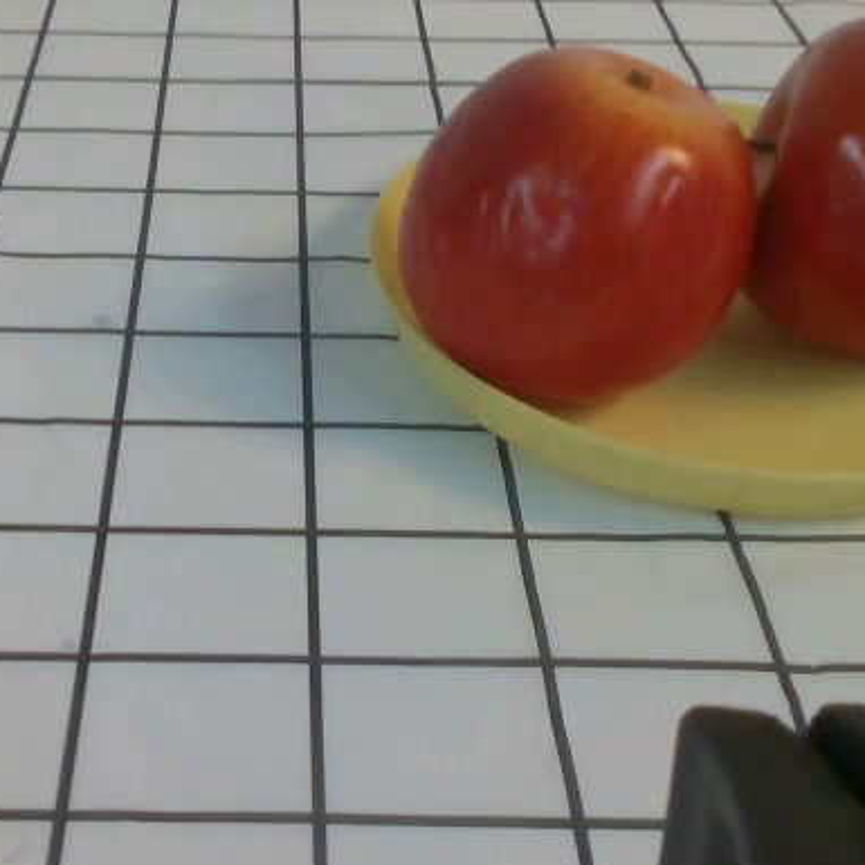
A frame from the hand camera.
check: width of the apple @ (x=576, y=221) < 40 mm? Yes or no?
No.
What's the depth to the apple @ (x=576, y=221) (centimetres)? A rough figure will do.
Approximately 29 cm.
